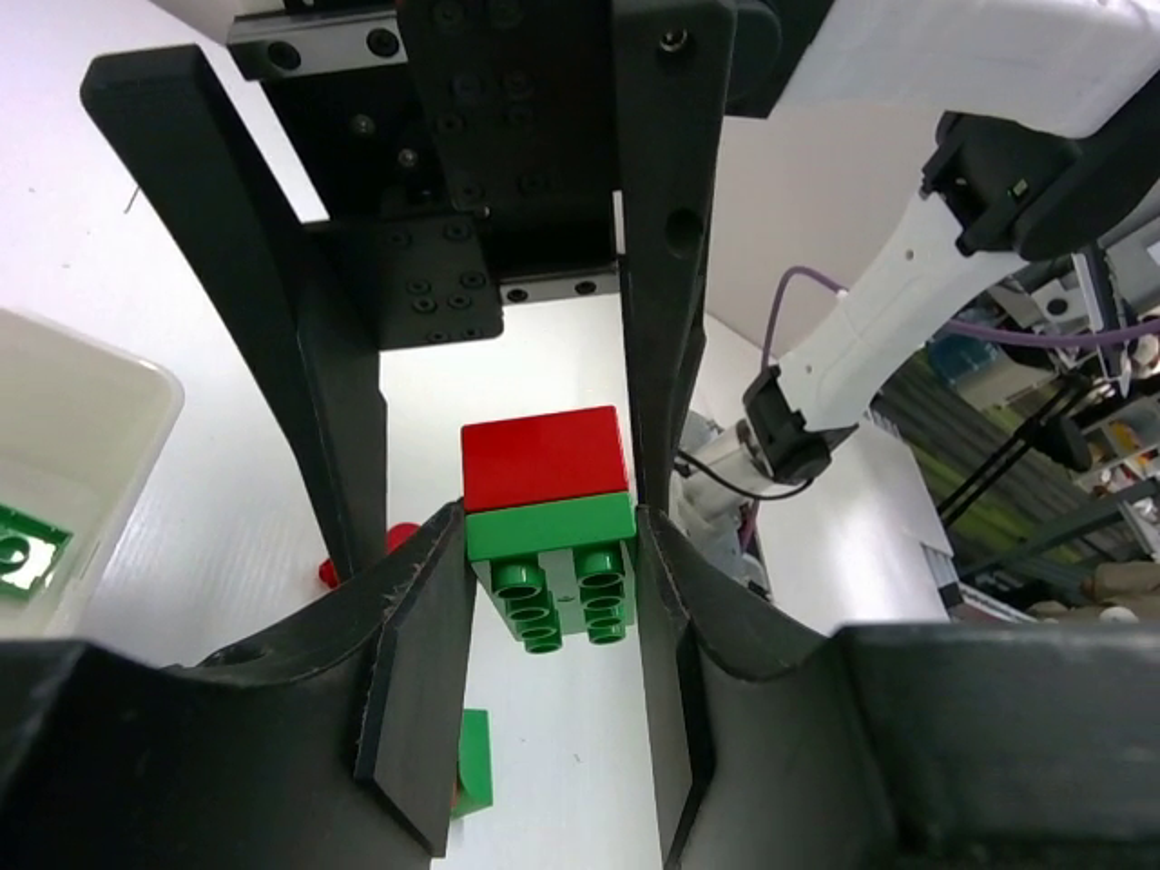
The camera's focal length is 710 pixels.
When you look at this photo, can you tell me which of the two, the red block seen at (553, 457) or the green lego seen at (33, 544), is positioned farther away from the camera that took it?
green lego
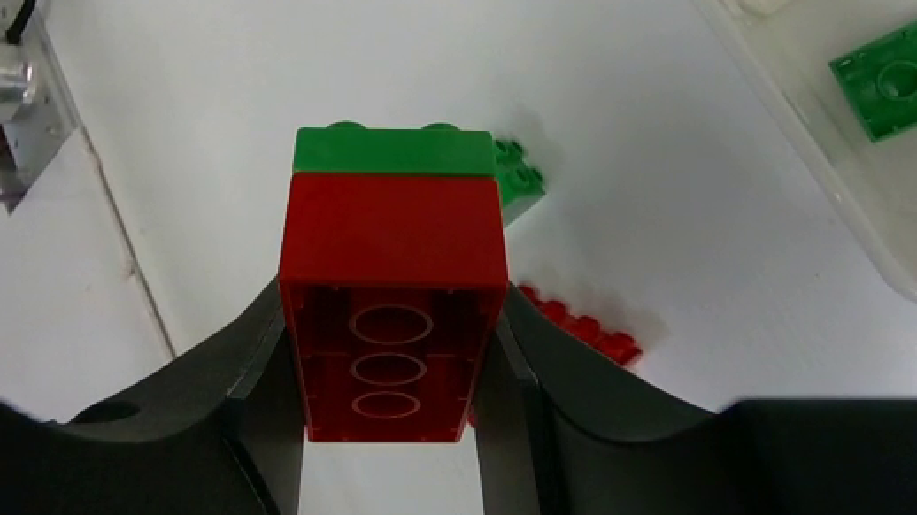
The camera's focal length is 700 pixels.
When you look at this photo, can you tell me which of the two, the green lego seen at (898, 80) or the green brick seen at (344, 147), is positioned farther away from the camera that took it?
green lego
